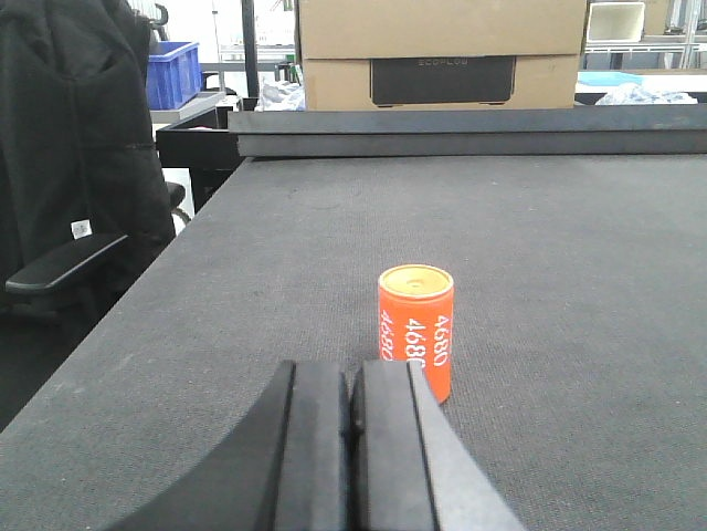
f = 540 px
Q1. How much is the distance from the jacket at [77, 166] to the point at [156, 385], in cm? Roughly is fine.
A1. 67 cm.

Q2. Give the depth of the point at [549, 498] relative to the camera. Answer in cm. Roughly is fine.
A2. 28 cm.

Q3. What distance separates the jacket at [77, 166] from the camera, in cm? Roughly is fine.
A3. 92 cm.

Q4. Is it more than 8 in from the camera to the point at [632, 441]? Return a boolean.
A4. True

